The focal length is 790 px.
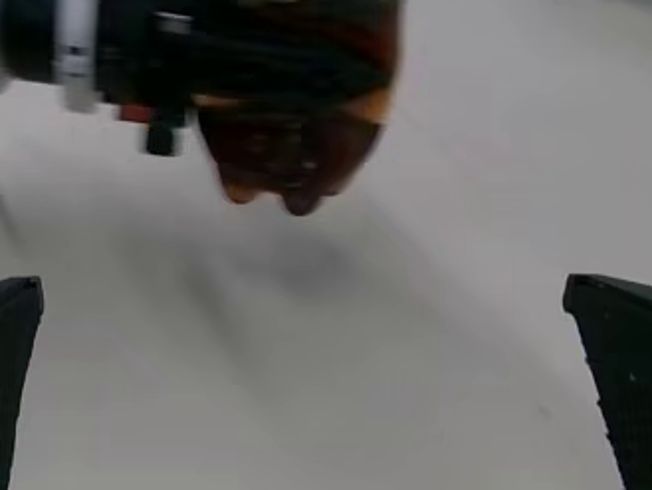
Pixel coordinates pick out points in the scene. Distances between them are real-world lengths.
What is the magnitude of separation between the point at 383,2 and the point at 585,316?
0.192 m

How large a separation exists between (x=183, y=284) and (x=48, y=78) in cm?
11.5

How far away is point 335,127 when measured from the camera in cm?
29.2

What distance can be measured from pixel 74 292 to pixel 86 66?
0.117m

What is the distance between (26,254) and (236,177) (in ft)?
0.375

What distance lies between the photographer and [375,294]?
1.204 feet

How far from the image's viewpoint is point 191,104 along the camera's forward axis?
0.280 metres

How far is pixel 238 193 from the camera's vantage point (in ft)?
1.042

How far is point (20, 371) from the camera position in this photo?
90 millimetres

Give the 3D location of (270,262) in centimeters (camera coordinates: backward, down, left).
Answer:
(-37.1, 0.8, 2.7)

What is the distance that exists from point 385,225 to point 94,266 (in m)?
0.147

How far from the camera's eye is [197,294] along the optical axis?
35.1cm

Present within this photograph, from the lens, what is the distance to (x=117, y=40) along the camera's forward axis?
262 millimetres

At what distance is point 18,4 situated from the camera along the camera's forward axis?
263 millimetres

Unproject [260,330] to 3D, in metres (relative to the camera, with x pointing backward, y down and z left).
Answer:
(-0.341, 0.037, 0.029)

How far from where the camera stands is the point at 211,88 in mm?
273

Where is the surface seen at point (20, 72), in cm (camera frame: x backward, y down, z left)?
(-27.7, -6.4, 11.3)
